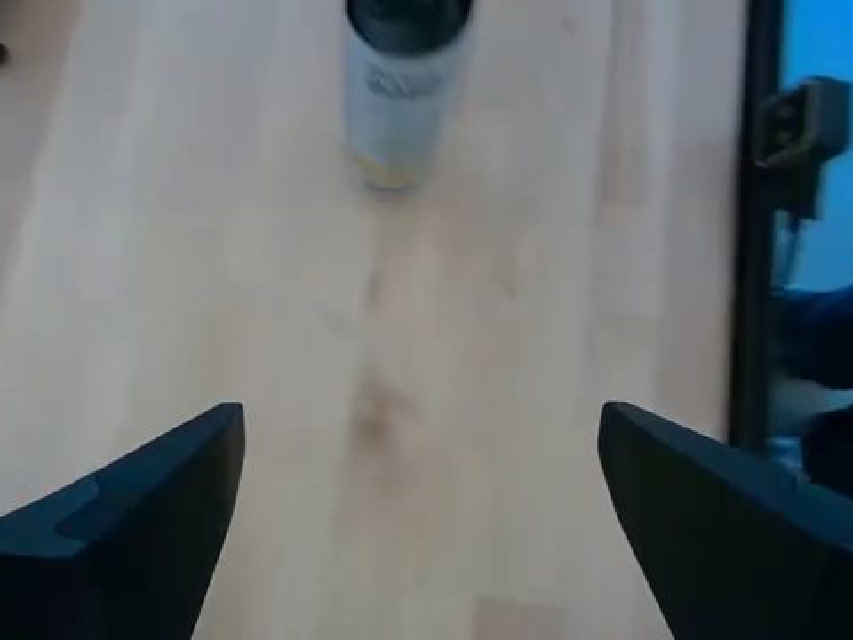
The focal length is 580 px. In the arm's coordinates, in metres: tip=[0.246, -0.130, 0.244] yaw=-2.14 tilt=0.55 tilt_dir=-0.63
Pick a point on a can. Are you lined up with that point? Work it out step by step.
Can: pixel (402, 89)
Where the gripper would land: (366, 437)
Gap right in the image ≈ 0.012 m
Gap up in the image ≈ 0.152 m
Image right, in the arm's axes = (cos(yaw), sin(yaw)) = (cos(-2.14), sin(-2.14)) = (-0.539, -0.842)
Image up, in the arm's axes = (-sin(yaw), cos(yaw)) = (0.842, -0.539)
Move = gap right × image right + gap up × image up = 0.012 × (-0.539, -0.842) + 0.152 × (0.842, -0.539) = (0.122, -0.092) m
New position = tip + move = (0.246, -0.130) + (0.122, -0.092) = (0.368, -0.222) m
Length of the move = √(0.122² + (-0.092)²) = 0.153 m
Lined up (within 0.02 m)? 0.153 ≥ 0.02, so no
